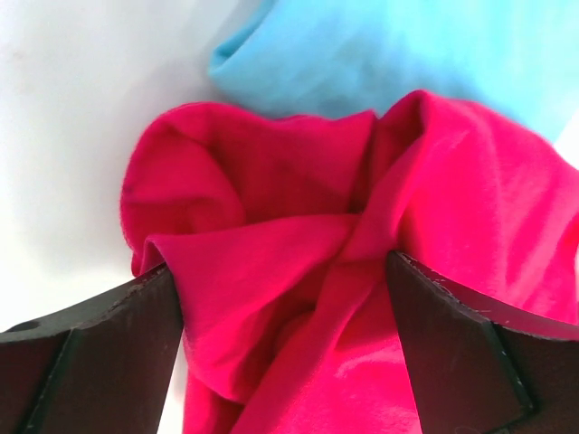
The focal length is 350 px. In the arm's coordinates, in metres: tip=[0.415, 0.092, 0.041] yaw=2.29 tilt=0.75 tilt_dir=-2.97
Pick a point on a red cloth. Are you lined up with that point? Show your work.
Red cloth: at (274, 219)
Spot straight below the gripper: (288, 261)
Gap right in the picture ≈ -0.008 m
Gap up in the picture ≈ 0.021 m
Picture right, in the arm's axes = (cos(yaw), sin(yaw)) = (cos(2.29), sin(2.29)) = (-0.659, 0.752)
Picture up, in the arm's axes = (-sin(yaw), cos(yaw)) = (-0.752, -0.659)
Move = gap right · picture right + gap up · picture up = -0.008 · (-0.659, 0.752) + 0.021 · (-0.752, -0.659) = (-0.011, -0.020) m
New position = tip + move = (0.415, 0.092) + (-0.011, -0.020) = (0.404, 0.072) m
Distance to move = √((-0.011)² + (-0.020)²) = 0.023 m
Lined up (within 0.02 m)? 0.023 ≥ 0.02, so no
